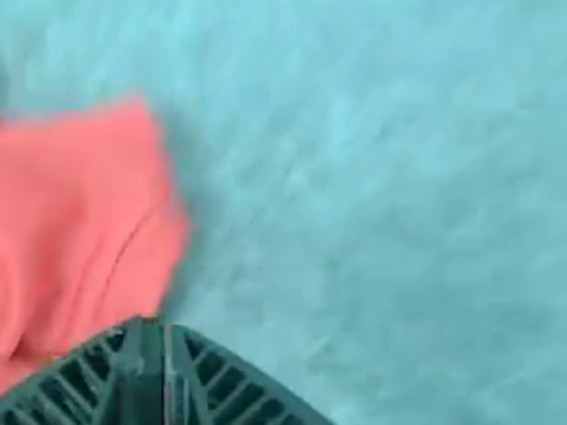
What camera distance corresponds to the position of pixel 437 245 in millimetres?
332

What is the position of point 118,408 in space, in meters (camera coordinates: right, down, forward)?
(-0.022, 0.027, 0.116)

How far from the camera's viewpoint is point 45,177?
28.1 cm

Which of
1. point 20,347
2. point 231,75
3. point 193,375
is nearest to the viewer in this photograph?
point 193,375

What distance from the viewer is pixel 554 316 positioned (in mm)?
341

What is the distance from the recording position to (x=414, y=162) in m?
0.335

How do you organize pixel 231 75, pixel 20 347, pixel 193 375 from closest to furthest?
pixel 193 375
pixel 20 347
pixel 231 75

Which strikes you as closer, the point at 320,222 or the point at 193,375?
the point at 193,375

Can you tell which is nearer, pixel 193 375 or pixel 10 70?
pixel 193 375

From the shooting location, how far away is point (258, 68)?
0.322m

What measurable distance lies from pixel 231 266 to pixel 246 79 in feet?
0.228

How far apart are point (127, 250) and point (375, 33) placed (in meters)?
0.130

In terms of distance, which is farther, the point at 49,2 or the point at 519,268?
the point at 519,268

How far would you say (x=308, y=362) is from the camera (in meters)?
0.311

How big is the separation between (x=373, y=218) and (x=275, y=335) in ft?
0.191

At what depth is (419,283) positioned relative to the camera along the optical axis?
32.8 centimetres

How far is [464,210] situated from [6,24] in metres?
0.183

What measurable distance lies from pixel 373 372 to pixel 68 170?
131mm

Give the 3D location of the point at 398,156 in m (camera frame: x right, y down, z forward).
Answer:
(0.044, -0.021, 0.333)

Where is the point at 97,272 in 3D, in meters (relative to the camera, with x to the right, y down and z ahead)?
(-0.062, 0.020, 0.285)

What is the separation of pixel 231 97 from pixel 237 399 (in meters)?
0.216

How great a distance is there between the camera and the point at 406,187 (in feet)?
1.090

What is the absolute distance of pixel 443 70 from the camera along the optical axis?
344 mm
